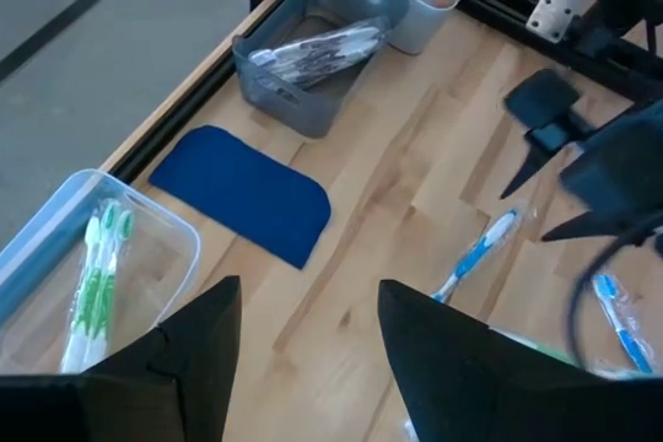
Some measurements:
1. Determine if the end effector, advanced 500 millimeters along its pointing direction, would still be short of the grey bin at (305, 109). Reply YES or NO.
NO
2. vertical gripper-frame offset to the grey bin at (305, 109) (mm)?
25 millimeters up
